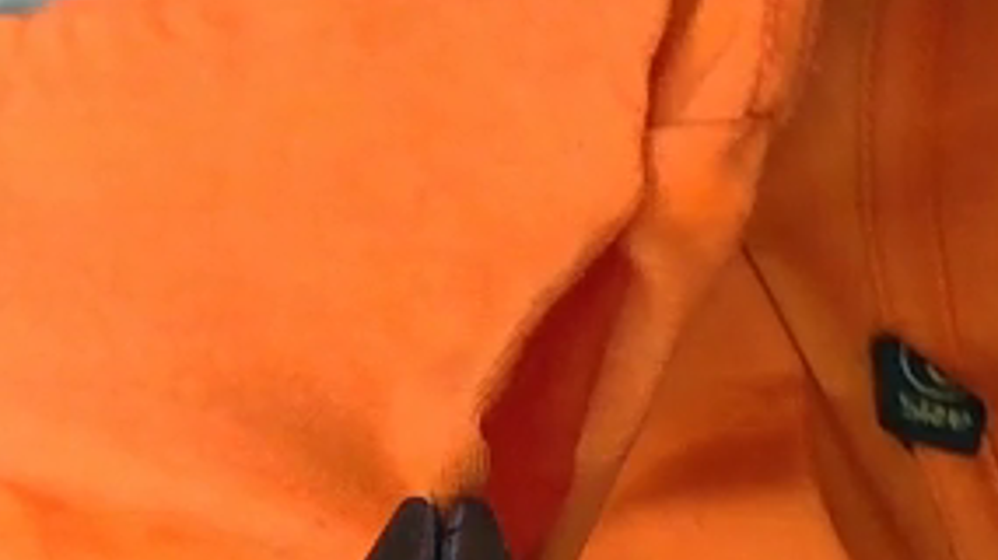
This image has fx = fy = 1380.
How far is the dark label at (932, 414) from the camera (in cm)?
19.6
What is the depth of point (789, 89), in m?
0.176
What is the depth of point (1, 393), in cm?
24.0
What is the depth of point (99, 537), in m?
0.270
